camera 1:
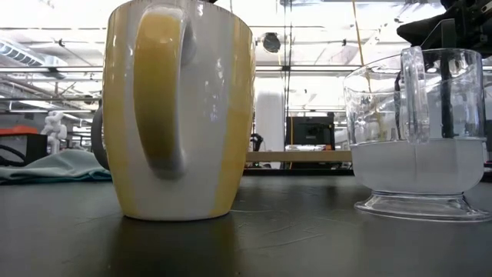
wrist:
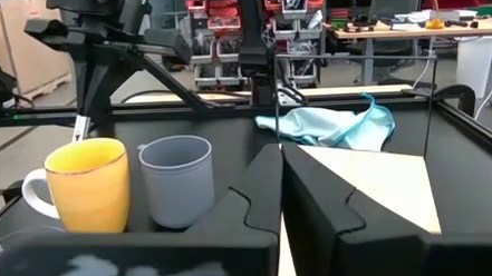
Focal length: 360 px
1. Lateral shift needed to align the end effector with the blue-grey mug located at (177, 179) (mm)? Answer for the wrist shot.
left by 83 millimetres
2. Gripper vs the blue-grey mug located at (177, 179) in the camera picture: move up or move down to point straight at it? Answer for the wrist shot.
down
